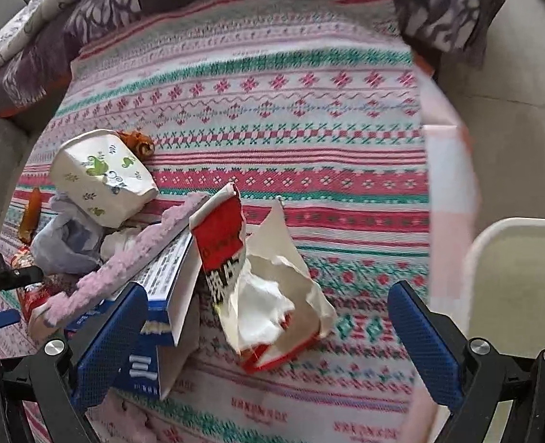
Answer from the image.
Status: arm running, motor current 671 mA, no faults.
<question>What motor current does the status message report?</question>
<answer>671 mA</answer>
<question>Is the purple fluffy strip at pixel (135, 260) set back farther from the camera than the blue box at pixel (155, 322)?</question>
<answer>Yes.</answer>
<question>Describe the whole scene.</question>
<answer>A patterned cloth with rows of pink and green designs is covered on its left side by a pile of mixed items, including a printed paper cup, a fuzzy pinkish strip, a blue and white box and a crumpled red and white piece. Dark gripper fingers reach in from the lower left and lower right. Part of a rounded, pale container shows at the right edge.</answer>
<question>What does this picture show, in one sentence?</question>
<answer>A gripper's view of a small heap of packaging and other odds and ends lying on a cloth with floral stripes.</answer>
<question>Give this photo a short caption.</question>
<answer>Assorted litter on patterned cloth</answer>
